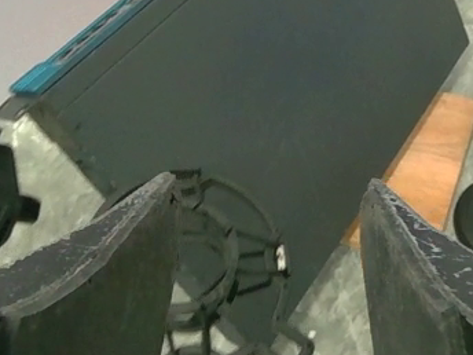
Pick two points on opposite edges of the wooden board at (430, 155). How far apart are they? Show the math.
Real size ~ 6.5 cm
Endpoints: (403, 147), (462, 166)
Apparent size = sqrt((462 - 403)**2 + (166 - 147)**2) = 62 px
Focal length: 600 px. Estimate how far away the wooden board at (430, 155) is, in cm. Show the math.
Distance = focal length * real size / apparent size = 600 * 6.5 / 62 = 62.9 cm
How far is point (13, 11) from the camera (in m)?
0.660
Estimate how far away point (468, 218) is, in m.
0.582
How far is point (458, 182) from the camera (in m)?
0.625
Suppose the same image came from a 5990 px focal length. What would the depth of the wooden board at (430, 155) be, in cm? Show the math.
Distance = focal length * real size / apparent size = 5990 * 6.5 / 62 = 628.0 cm
